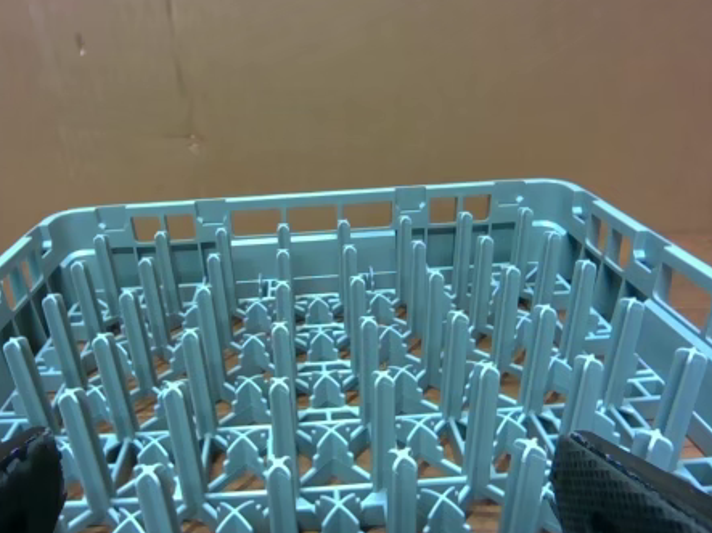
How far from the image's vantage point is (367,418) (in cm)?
33.5

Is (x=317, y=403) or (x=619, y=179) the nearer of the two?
(x=317, y=403)

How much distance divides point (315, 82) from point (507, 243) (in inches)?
9.95

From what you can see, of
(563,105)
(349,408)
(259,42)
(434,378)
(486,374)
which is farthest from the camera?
(563,105)

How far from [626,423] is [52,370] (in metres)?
0.404

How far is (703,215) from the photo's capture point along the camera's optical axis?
2.070ft

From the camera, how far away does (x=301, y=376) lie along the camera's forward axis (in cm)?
39.0

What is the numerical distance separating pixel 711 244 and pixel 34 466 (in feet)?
2.258

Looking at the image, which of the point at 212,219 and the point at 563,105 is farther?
the point at 563,105

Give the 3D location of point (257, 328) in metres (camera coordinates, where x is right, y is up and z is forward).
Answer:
(-0.085, -0.053, 0.443)

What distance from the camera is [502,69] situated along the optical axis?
21.54 inches

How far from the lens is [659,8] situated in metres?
0.532

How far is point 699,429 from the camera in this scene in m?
0.329

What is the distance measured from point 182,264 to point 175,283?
1.36 inches

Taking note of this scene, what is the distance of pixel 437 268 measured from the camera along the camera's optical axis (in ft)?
1.671

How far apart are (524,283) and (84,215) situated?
413 millimetres

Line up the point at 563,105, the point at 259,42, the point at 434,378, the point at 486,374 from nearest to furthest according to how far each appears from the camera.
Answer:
the point at 486,374
the point at 434,378
the point at 259,42
the point at 563,105

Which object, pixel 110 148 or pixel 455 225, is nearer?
pixel 455 225

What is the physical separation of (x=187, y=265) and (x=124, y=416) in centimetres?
20.0

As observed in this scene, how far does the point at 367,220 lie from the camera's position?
535 millimetres

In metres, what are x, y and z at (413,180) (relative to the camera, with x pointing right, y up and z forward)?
(0.063, 0.096, 0.593)

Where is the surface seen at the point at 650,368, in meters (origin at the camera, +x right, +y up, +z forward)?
(0.200, -0.070, 0.374)

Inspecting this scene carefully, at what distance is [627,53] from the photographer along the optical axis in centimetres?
54.8
